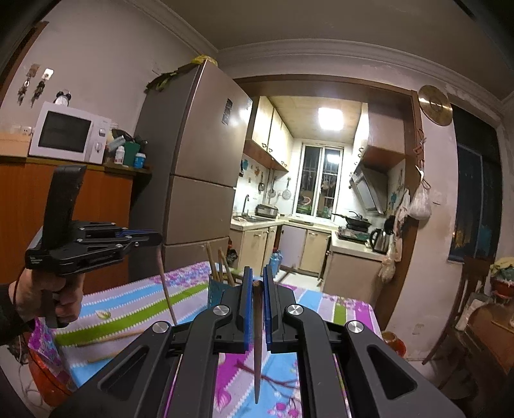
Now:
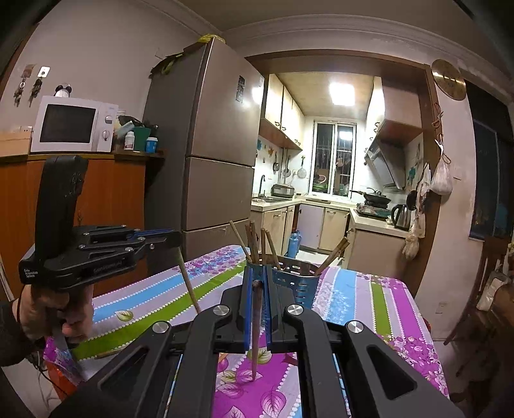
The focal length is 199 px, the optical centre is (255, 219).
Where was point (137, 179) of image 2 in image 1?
[124, 192]
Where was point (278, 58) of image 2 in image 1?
[269, 81]
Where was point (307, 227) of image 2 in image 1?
[289, 248]
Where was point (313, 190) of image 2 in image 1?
[297, 211]
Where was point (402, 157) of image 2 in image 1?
[385, 182]
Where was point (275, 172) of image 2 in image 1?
[260, 192]
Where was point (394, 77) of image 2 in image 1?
[380, 103]
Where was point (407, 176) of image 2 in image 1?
[389, 200]
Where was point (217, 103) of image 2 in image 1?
[203, 125]
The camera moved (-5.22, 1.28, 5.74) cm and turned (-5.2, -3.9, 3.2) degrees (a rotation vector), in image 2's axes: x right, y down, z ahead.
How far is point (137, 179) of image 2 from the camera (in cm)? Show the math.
Match in image 1: (124, 192)
Lens distortion: too large to triangulate
Depth by eye ≈ 84.3 cm
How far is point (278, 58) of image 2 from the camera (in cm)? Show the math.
Match in image 1: (269, 81)
Lens distortion: too large to triangulate
Depth by eye ≈ 121.8 cm
